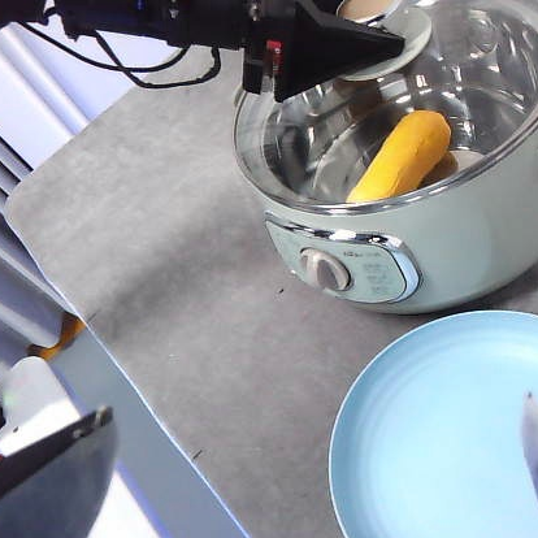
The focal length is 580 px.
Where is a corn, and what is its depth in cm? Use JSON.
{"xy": [402, 155], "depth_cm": 44.9}
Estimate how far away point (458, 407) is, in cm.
40.4
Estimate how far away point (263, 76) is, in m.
0.390
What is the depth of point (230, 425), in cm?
46.7
